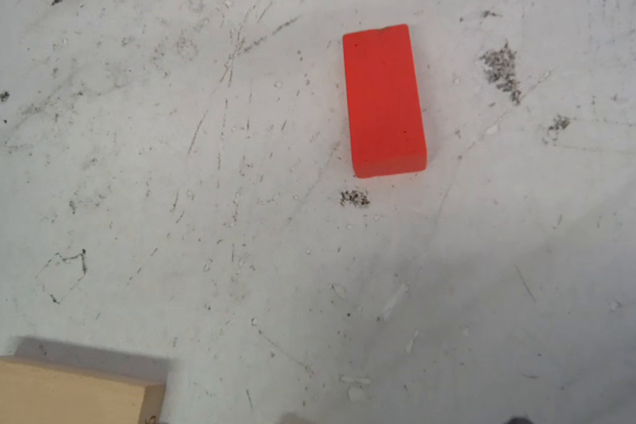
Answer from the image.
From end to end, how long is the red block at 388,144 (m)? 0.061
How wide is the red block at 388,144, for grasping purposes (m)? 0.028
